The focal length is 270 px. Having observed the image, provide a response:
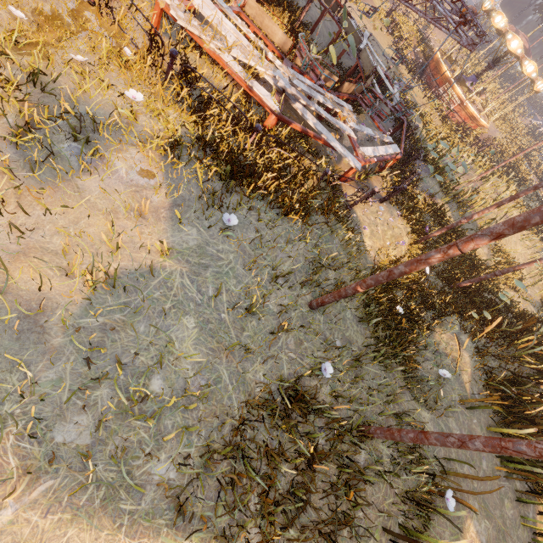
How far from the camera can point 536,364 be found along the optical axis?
9.56 m

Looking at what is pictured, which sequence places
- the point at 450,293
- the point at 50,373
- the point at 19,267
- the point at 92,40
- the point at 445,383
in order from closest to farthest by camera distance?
the point at 50,373 < the point at 19,267 < the point at 92,40 < the point at 445,383 < the point at 450,293

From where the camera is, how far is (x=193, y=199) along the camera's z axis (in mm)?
4586

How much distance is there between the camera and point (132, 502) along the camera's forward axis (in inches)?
105

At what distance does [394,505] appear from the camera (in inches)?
164

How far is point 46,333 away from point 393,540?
5462 mm

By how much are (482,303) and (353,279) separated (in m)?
6.98

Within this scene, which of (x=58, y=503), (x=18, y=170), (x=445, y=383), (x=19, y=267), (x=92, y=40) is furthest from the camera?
(x=445, y=383)

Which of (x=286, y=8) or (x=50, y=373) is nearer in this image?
(x=50, y=373)

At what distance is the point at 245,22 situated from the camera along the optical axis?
7.65 metres

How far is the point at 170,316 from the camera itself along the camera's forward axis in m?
3.56

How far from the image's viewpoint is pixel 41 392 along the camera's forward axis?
8.86 ft

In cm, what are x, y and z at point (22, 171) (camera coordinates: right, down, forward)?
(-322, -129, 351)

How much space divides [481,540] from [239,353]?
240 inches

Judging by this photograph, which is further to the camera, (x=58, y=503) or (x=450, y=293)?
(x=450, y=293)

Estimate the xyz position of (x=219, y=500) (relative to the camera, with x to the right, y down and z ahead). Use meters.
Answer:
(-0.58, 2.52, 3.00)

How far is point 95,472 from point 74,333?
1415 millimetres

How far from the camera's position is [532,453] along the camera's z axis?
8.62 feet

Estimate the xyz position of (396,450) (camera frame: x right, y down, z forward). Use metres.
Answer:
(2.12, 3.03, 4.59)

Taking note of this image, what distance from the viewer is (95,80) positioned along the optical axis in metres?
4.31

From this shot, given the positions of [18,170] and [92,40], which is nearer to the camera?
[18,170]

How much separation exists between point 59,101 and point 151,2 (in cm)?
434

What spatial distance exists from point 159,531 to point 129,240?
3.32 metres
